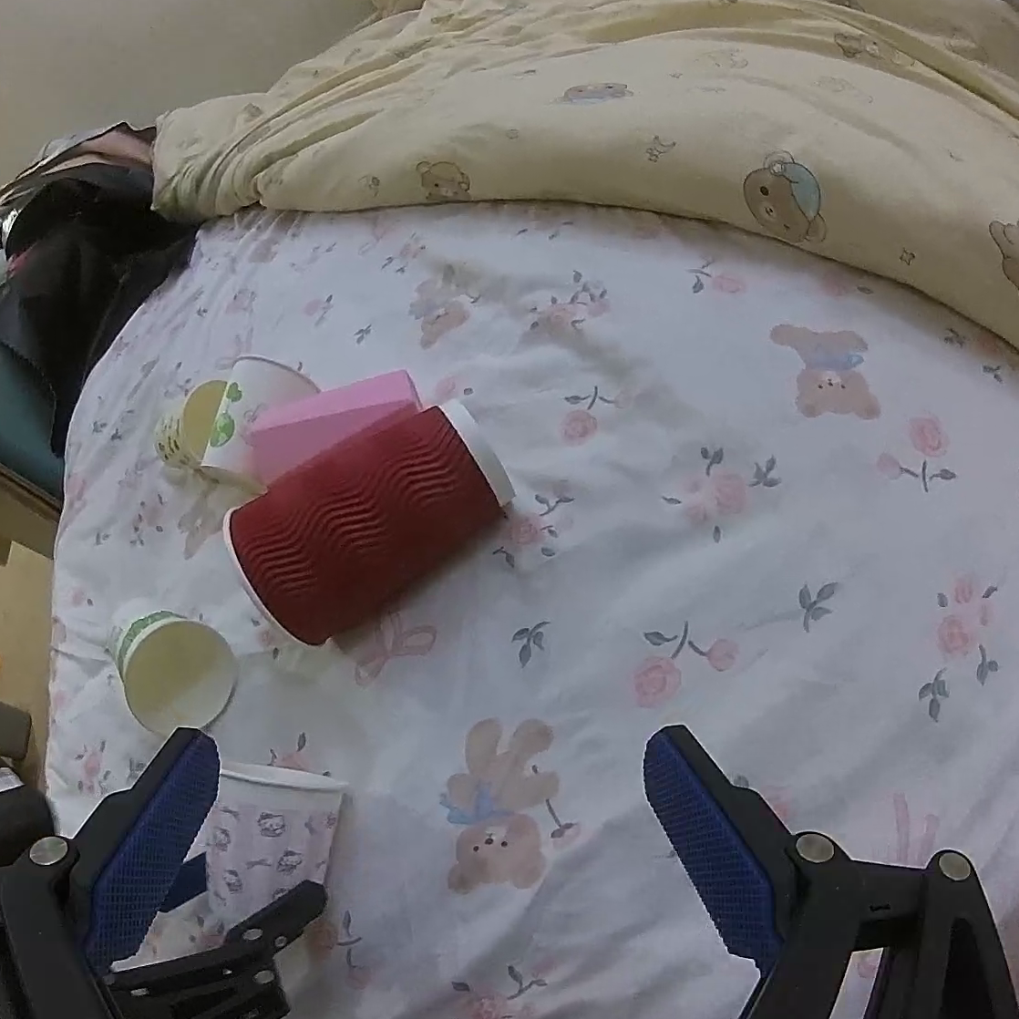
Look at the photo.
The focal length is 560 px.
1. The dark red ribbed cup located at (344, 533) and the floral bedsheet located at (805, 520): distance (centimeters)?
Roughly 20.6 centimeters in a straight line.
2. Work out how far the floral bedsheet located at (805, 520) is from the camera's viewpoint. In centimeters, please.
Looks like 20.2 centimeters.
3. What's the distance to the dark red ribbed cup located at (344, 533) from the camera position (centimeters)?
That's 25.1 centimeters.
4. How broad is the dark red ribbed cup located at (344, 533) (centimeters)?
My estimate is 7.9 centimeters.
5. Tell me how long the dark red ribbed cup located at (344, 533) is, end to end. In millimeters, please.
Roughly 128 millimeters at its longest.
